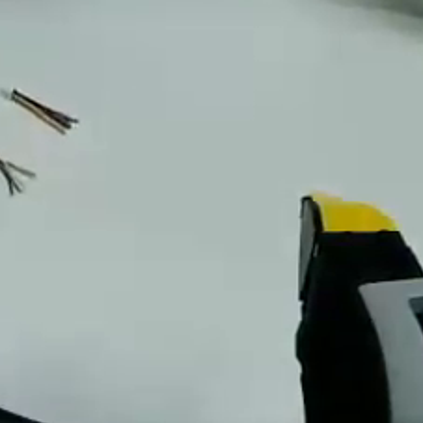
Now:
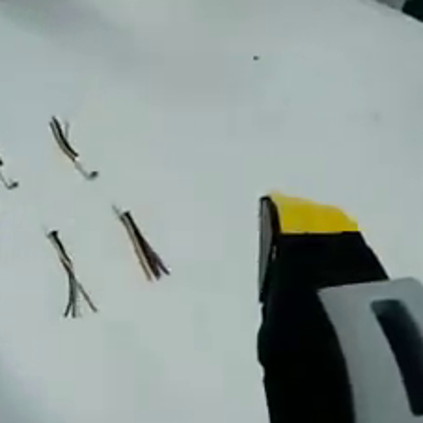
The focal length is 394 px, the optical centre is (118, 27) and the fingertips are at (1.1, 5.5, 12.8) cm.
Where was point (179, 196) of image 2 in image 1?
[53, 64]
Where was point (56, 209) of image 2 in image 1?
out of view
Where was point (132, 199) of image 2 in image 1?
[14, 79]
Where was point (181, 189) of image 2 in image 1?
[51, 59]
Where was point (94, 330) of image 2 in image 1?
[38, 196]
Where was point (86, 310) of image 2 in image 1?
[25, 181]
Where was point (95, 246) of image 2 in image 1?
[3, 129]
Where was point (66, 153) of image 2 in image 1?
out of view
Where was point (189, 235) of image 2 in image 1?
[77, 88]
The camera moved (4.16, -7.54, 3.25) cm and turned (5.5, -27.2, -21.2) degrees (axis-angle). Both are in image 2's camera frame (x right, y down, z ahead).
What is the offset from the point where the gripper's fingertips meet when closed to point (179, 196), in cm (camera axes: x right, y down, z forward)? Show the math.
Match in image 1: (53, 64)
Lens distortion: too large to triangulate
Depth ≈ 33.4 cm
Right of the camera ≈ 5.6 cm
Down from the camera ≈ 15.5 cm
From the fingertips = (right, down, depth) - fingertips = (5.6, 15.5, 33.4) - (1.1, 5.5, 12.8) = (4.5, 10.0, 20.6) cm
Between the fingers? no
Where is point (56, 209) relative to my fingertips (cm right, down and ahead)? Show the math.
Match in image 1: out of view, so can't triangulate
Depth ≈ 31.1 cm
Right of the camera ≈ -5.3 cm
Down from the camera ≈ 15.8 cm
From the fingertips = (right, down, depth) - fingertips = (-5.3, 15.8, 31.1) - (1.1, 5.5, 12.8) = (-6.4, 10.3, 18.3) cm
Between the fingers? no
